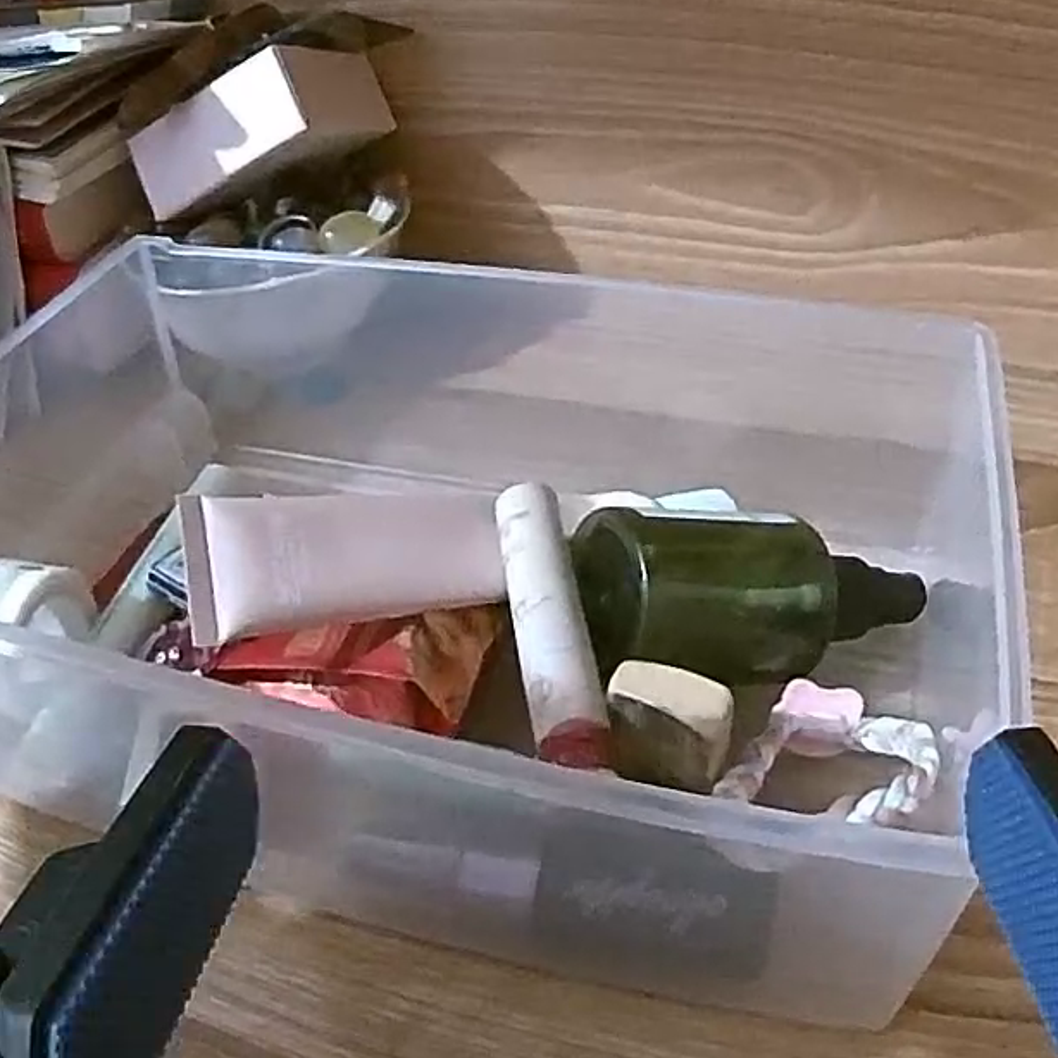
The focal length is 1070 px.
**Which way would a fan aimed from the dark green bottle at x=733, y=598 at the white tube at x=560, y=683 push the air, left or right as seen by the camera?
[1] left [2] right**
[1] left

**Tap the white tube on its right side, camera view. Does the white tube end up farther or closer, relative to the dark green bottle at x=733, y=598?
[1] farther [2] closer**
[1] farther

